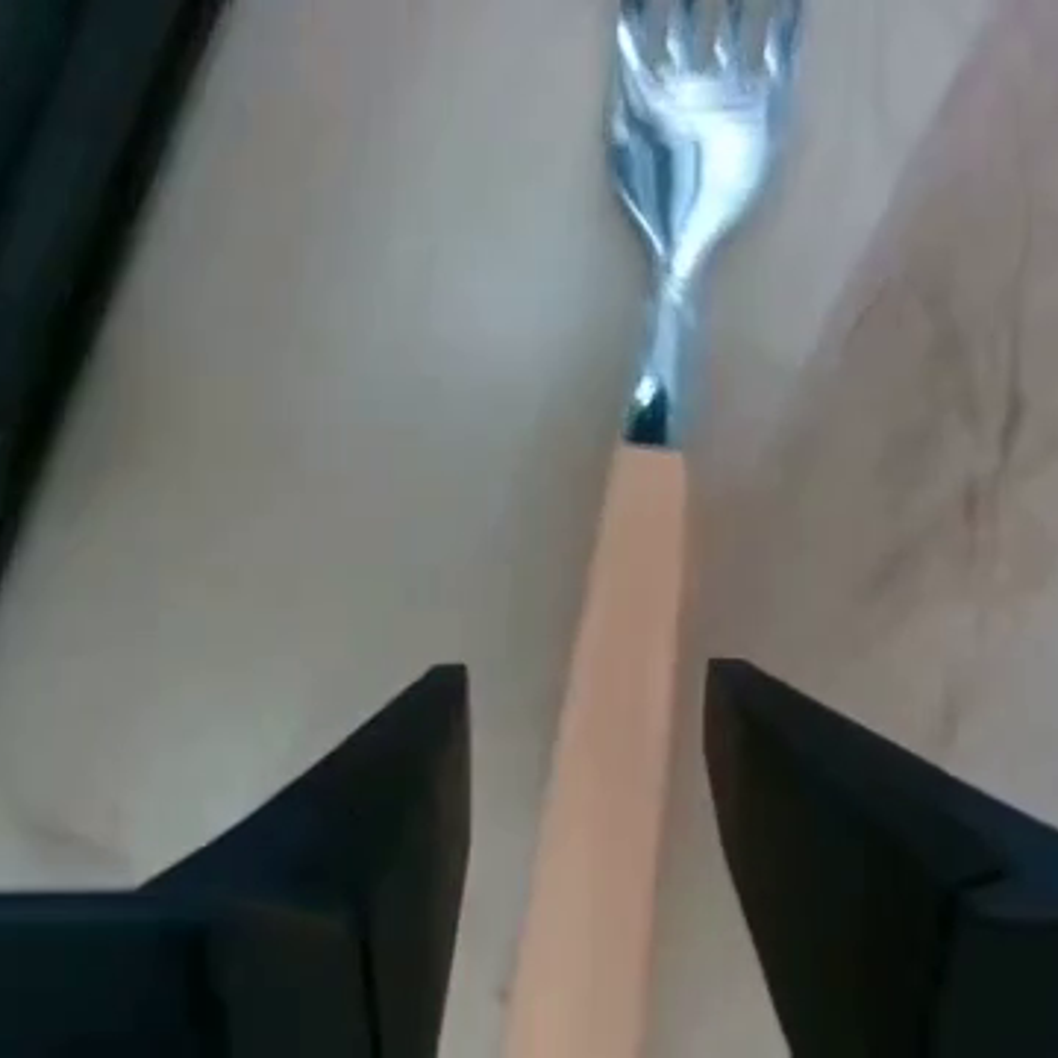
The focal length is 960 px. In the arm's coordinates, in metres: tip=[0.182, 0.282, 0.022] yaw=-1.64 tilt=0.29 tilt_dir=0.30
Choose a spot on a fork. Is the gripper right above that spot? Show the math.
Fork: pixel (630, 589)
Spot straight below the gripper: (588, 664)
Gap right in the picture ≈ 0.005 m
Gap up in the picture ≈ 0.010 m
Picture right, in the arm's axes = (cos(yaw), sin(yaw)) = (cos(-1.64), sin(-1.64)) = (-0.069, -0.998)
Picture up, in the arm's axes = (-sin(yaw), cos(yaw)) = (0.998, -0.069)
Move = gap right * picture right + gap up * picture up = 0.005 * (-0.069, -0.998) + 0.010 * (0.998, -0.069) = (0.010, -0.006) m
New position = tip + move = (0.182, 0.282) + (0.010, -0.006) = (0.192, 0.276) m
Distance to move = sqrt(0.010^2 + (-0.006)^2) = 0.012 m
Lined up (within 0.02 m)? 0.012 < 0.02, so yes
